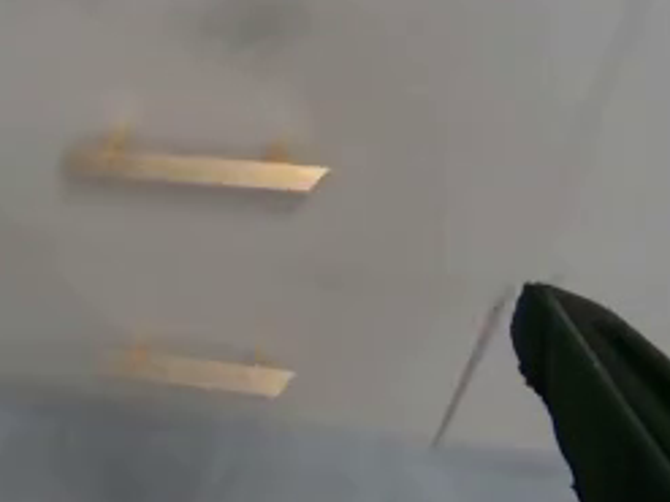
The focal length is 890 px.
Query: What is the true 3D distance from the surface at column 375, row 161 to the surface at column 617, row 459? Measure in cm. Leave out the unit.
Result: 42.5
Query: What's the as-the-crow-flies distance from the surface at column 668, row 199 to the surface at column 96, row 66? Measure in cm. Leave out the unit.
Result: 32.7
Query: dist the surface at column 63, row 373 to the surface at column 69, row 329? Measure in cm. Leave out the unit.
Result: 8.9
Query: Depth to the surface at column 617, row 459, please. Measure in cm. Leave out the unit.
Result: 11.3
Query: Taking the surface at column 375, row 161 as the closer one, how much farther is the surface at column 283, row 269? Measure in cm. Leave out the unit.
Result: 8.4
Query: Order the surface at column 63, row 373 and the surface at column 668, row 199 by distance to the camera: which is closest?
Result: surface at column 668, row 199
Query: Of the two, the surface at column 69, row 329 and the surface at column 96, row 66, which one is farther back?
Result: surface at column 69, row 329
